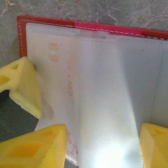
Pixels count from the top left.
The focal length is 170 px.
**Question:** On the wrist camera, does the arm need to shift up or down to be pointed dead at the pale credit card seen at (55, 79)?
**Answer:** Up.

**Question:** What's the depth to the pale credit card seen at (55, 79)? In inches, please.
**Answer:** 4.6 inches.

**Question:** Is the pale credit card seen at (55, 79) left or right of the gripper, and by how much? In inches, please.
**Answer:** Left 1.3 inches.

